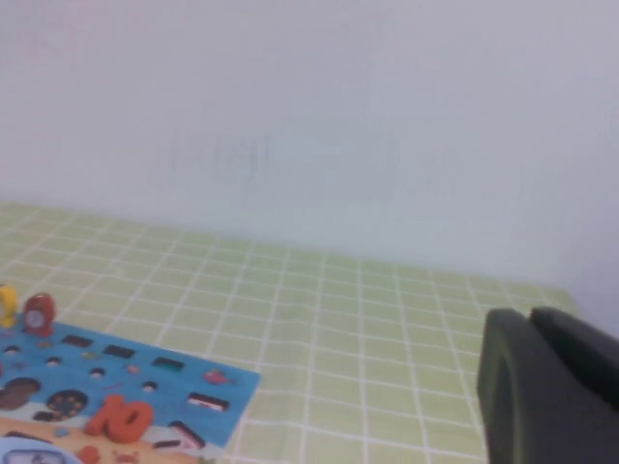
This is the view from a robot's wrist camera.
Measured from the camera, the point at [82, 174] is 29.1 inches away.
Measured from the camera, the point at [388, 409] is 19.0 inches away.
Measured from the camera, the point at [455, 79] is 26.1 inches away.
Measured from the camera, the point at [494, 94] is 26.2 inches away.
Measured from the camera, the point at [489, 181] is 27.8 inches away.
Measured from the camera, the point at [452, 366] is 21.9 inches away.
